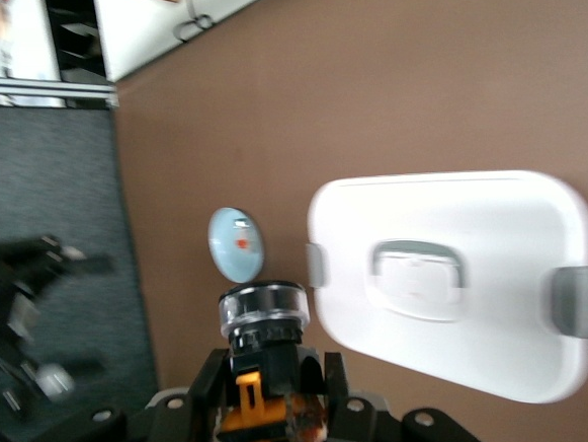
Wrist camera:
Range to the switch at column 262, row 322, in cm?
15.0 centimeters.
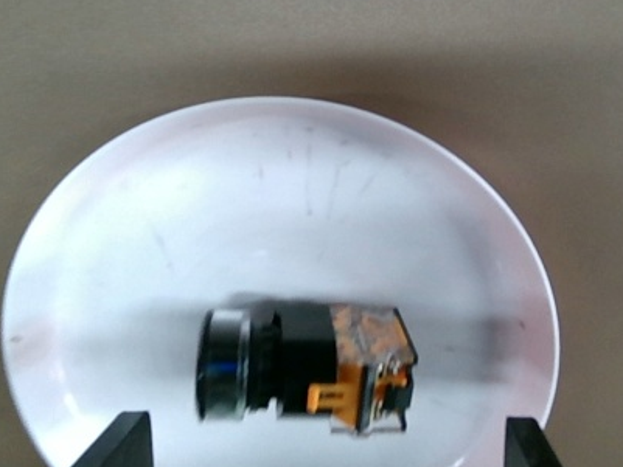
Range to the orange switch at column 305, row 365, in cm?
18.7 centimeters.
